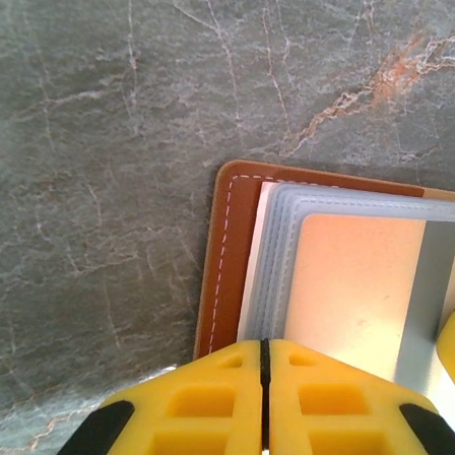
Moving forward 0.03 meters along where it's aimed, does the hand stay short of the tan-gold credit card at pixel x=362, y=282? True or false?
false

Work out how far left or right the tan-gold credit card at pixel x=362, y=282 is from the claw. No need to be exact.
right by 1 inch

